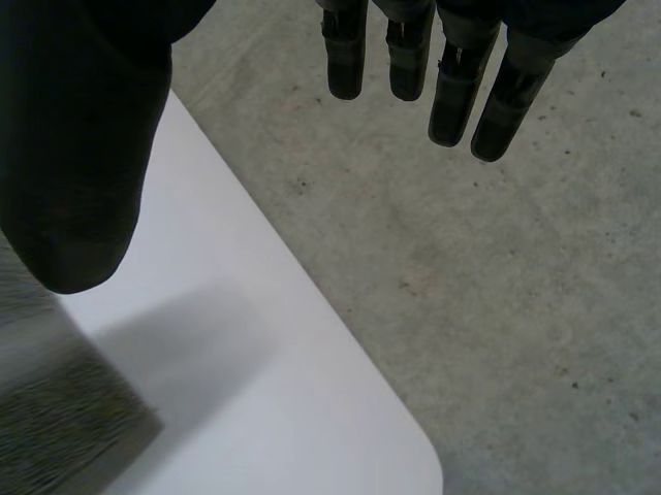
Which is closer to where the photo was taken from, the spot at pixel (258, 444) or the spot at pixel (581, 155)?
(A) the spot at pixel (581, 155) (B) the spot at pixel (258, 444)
(B)
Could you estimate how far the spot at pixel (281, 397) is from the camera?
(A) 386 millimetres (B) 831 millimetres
(A)
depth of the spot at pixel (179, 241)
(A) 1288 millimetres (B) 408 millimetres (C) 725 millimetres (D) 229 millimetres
(B)
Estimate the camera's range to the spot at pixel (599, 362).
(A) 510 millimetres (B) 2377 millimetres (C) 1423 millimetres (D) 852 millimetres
(A)
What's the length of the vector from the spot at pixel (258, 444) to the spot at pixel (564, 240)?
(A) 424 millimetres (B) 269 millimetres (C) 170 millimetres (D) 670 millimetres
(A)
